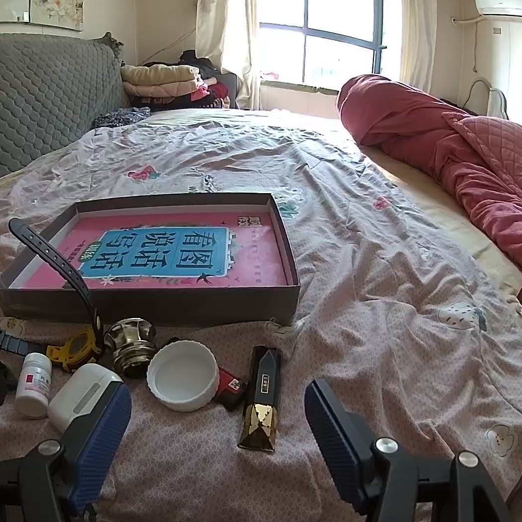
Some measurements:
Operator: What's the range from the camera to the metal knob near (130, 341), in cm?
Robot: 21.8 cm
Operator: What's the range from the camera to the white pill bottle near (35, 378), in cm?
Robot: 19.2 cm
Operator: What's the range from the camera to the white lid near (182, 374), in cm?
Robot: 21.0 cm
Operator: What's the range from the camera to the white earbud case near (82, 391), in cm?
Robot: 19.1 cm
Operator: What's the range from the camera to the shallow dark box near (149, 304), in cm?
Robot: 24.8 cm
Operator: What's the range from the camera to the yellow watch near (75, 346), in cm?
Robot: 23.8 cm
